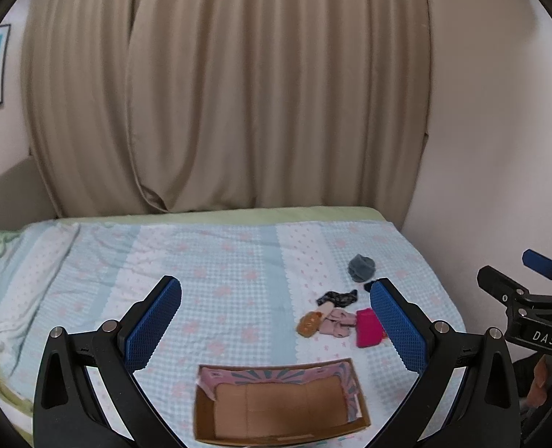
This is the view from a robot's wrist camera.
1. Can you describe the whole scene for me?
A bed with a pale, patterned cover stands in front of long, closed curtains. A small group of crumpled, soft-looking items lies on the bed near an open box. Dark gripper jaws with blue pads reach in from both sides at the bottom, and part of another black and blue device shows at the right edge.
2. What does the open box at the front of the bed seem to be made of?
Brown cardboard
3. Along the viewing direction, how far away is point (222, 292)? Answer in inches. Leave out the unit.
23.6
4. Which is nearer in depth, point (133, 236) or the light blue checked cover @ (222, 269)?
light blue checked cover @ (222, 269)
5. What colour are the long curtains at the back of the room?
Beige or taupe
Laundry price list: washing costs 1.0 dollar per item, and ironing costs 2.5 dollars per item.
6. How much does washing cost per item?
Washing costs 1.0 dollar per item.
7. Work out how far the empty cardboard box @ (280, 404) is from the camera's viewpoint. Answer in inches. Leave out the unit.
13.8
